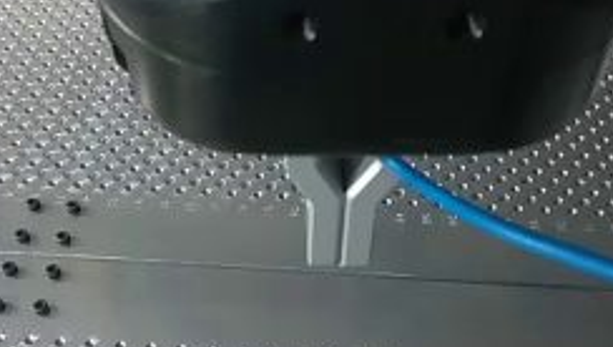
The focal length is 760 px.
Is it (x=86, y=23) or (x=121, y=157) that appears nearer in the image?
(x=121, y=157)

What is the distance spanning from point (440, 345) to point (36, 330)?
10.61 inches

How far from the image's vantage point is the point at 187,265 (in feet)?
1.770

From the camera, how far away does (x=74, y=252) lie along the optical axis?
54.3cm

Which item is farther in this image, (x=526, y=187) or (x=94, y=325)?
(x=526, y=187)

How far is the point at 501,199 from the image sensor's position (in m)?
0.594

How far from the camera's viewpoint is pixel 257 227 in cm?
56.6

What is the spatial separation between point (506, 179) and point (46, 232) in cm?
35.5

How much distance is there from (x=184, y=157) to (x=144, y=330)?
0.163 meters

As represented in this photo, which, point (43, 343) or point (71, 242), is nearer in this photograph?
point (43, 343)

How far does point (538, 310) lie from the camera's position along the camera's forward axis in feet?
1.726

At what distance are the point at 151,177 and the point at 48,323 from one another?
0.145 m

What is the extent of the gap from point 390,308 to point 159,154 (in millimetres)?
226

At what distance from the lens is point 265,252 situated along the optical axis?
1.806ft

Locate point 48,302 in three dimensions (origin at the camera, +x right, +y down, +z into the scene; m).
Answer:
(-0.176, 0.089, 0.513)

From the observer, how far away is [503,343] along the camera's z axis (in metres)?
0.507

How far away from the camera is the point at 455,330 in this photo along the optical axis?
0.512 metres

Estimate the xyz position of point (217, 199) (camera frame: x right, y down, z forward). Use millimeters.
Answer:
(-68, 20, 583)

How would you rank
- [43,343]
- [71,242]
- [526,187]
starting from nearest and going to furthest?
[43,343]
[71,242]
[526,187]

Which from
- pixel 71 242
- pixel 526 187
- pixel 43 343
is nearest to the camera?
pixel 43 343

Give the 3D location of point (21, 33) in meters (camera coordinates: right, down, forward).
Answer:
(-0.265, -0.129, 0.713)

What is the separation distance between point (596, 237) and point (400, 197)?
146mm

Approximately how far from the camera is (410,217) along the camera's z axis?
0.578 meters
